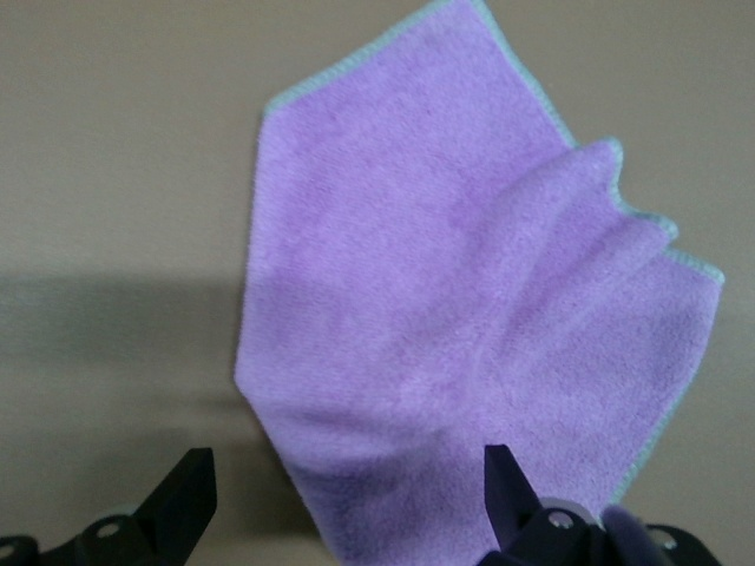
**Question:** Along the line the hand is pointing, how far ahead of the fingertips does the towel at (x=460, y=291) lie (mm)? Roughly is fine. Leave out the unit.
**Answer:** 21

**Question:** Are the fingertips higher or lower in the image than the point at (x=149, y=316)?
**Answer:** lower

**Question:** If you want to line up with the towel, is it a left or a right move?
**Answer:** right

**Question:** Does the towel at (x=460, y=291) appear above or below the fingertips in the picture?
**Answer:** above

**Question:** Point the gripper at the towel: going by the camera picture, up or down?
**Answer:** up

